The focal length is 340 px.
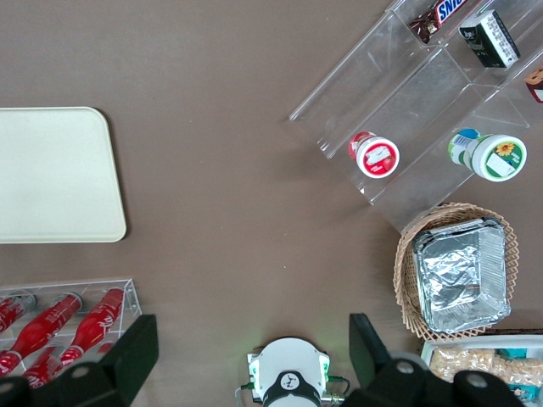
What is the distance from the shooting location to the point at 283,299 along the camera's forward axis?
0.712 m

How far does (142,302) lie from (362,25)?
675mm

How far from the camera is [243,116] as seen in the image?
58.8 centimetres

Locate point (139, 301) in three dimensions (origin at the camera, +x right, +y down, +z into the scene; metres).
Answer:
(-0.289, 0.212, 0.712)

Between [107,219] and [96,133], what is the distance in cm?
16.3

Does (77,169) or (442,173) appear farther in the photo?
(77,169)

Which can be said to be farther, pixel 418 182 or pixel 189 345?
pixel 189 345

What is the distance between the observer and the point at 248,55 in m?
0.558

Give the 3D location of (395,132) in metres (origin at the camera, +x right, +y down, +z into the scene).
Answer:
(0.211, -0.121, 0.597)

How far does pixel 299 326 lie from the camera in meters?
0.735

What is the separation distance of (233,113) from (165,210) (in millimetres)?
228

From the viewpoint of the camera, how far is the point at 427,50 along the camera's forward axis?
55.1 cm

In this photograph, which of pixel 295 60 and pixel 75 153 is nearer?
pixel 295 60

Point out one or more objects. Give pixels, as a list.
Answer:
- cream tray (51, 178)

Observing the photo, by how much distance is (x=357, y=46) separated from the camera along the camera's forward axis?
54.9cm

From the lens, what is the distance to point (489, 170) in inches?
15.50

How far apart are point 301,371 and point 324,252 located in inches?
10.49

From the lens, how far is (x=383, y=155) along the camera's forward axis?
1.416ft
